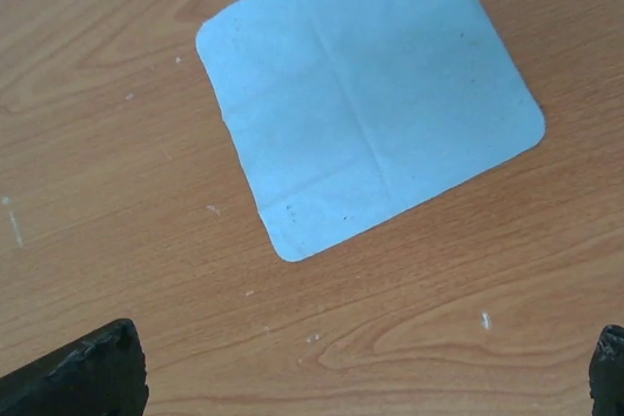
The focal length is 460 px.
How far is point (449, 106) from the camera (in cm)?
20.5
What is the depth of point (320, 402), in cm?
20.5
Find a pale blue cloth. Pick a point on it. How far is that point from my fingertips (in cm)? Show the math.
Where the fingertips would meet: pixel (367, 341), depth ≈ 9.6 cm
Pale blue cloth: pixel (369, 87), depth ≈ 21.6 cm
Forward = object depth - fingertip depth = 21.6 - 9.6 = 12.0 cm
Right of the fingertips ≈ 0.3 cm
Down from the fingertips ≈ -7.8 cm
Total distance = √(forward² + right² + down²) = √(12.0² + 0.3² + (-7.8)²) = 14.3 cm
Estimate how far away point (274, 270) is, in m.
0.219
